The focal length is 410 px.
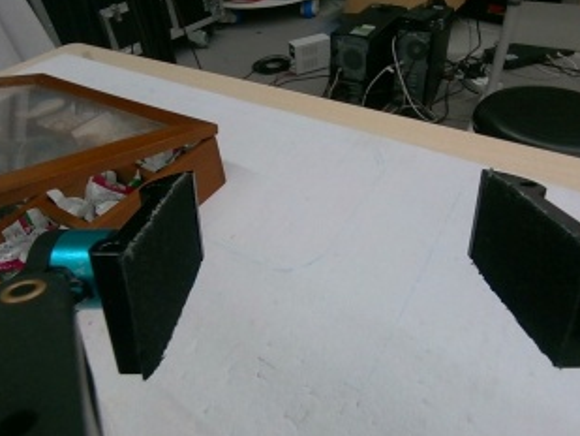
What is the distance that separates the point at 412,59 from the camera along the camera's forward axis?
1619 millimetres

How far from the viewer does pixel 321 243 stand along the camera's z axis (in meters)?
0.325

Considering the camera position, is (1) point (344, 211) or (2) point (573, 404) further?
(1) point (344, 211)

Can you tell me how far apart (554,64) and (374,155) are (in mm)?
2095

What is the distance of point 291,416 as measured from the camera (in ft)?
0.757

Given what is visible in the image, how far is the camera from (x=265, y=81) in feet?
6.814

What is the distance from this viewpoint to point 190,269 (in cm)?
10.3

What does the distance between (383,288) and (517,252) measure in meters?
0.203

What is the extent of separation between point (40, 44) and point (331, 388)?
193.3cm

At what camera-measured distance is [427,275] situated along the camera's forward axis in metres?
0.293

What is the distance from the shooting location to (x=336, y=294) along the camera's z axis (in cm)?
28.8

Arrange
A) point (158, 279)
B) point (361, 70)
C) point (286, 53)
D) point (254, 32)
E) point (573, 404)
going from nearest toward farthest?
1. point (158, 279)
2. point (573, 404)
3. point (361, 70)
4. point (286, 53)
5. point (254, 32)

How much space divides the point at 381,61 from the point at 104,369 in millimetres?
1603

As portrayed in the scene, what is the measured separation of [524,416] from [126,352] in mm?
229

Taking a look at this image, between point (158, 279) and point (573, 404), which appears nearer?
point (158, 279)

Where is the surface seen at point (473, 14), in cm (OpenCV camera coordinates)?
(111.2, -123.2, 241.8)

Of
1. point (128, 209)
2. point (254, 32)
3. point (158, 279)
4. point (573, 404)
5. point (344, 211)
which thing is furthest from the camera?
point (254, 32)

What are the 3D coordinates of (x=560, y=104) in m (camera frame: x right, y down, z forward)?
(0.596, -0.251, 0.875)

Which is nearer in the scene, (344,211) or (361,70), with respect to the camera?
(344,211)

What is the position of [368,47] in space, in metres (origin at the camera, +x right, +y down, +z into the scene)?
(0.294, -0.633, 1.510)

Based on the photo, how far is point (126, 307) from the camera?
0.247ft

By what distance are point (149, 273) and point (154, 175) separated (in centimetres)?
25.5

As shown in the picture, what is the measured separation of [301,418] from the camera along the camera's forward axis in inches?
9.04
